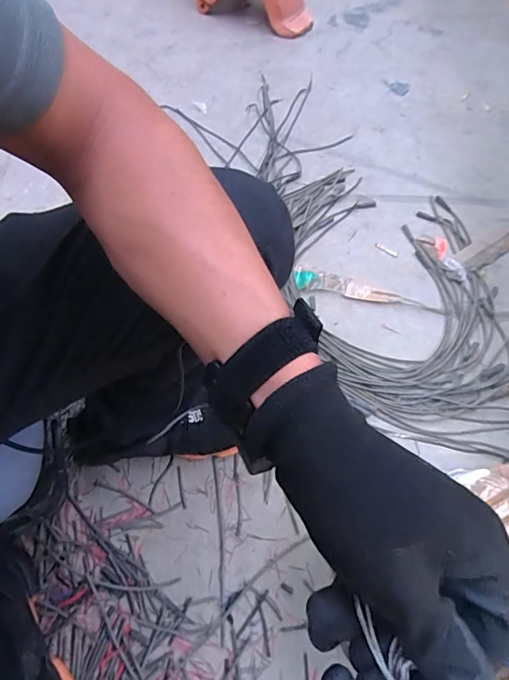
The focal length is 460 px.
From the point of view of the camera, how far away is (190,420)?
631 mm

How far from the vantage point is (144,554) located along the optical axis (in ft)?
2.074

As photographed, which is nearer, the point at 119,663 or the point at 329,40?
the point at 119,663

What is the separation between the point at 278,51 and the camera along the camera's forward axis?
108.5 centimetres

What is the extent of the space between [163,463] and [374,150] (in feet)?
2.492

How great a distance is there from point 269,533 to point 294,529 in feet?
0.117

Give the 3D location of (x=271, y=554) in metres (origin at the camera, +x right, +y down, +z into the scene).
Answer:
(0.021, 0.291, 0.652)

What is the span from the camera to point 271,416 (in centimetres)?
21.9

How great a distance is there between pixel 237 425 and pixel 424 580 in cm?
10.5

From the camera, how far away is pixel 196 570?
24.97 inches

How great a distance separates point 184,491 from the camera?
0.672 metres

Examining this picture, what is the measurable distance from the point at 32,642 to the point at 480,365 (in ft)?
2.400

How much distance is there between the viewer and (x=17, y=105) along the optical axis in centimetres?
20.9

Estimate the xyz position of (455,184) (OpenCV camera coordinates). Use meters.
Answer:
(0.404, -0.318, 0.952)

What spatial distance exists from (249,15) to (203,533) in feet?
3.913

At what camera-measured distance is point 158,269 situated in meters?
0.246

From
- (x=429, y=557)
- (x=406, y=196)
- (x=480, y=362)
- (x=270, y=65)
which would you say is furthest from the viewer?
(x=270, y=65)

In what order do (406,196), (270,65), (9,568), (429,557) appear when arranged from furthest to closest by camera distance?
(270,65), (406,196), (9,568), (429,557)

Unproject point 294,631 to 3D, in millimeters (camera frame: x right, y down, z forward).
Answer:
(48, 372, 618)

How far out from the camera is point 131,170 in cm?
23.8

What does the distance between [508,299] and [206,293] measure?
773mm

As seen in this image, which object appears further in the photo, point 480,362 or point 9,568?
point 480,362
